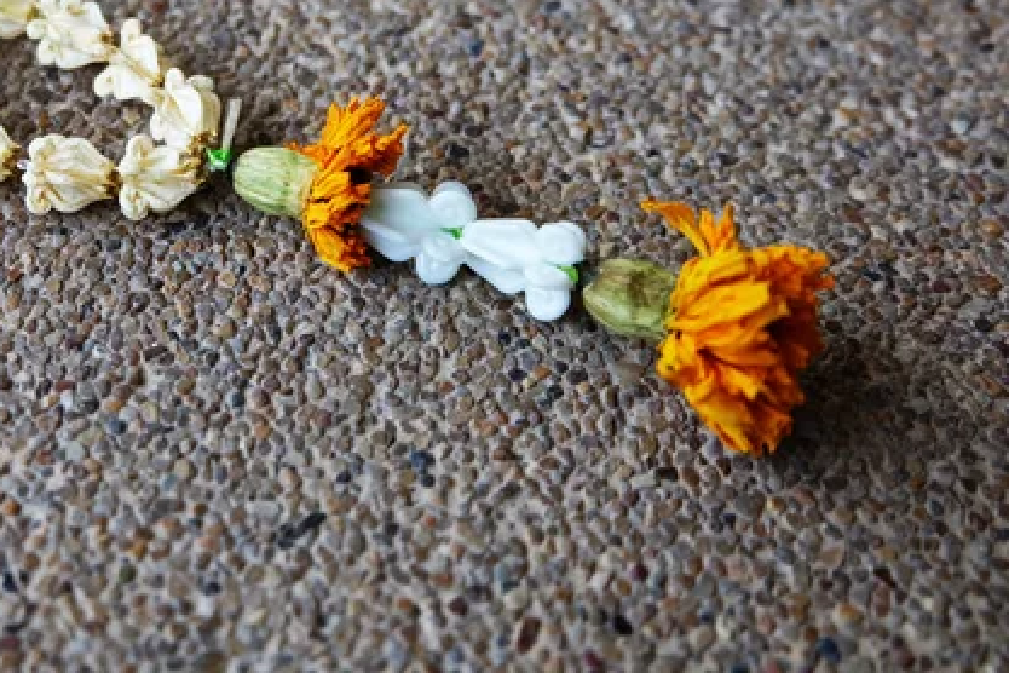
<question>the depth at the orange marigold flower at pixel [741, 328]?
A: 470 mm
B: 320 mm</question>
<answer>B: 320 mm</answer>
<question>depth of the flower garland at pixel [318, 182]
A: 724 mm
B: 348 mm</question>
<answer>B: 348 mm</answer>
